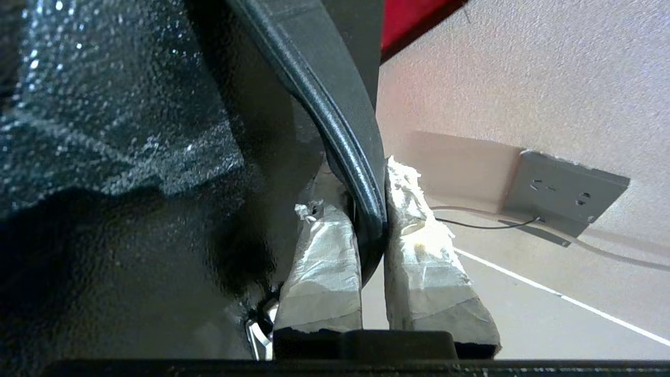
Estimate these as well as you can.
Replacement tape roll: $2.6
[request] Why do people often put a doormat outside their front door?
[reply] It lets people wipe dirt and water off their shoes before going inside.
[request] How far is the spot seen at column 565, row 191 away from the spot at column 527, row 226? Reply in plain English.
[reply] They're about 0.112 meters apart.
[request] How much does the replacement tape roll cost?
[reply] The replacement tape roll costs $2.6.
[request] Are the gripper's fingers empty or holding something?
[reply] They are holding a curved black strip that looks like a handle or strap.
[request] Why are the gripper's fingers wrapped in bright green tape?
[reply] The wrapping on the fingers is silvery, not bright green.
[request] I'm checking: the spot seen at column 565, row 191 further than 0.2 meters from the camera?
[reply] Yes.
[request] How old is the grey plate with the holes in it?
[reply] The photo doesn't show how old the plate is, so I can't tell.
